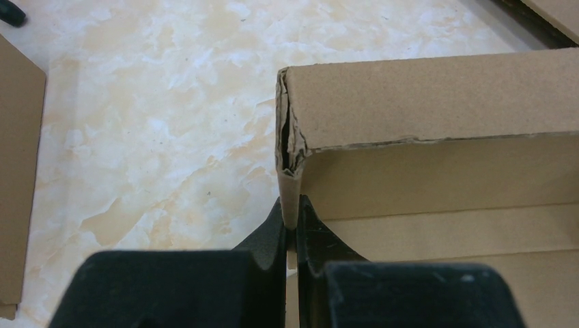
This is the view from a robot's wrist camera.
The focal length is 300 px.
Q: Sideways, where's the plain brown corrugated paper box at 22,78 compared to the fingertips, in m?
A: Left 0.205 metres.
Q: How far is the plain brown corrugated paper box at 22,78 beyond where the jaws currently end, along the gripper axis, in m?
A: 0.110 metres.
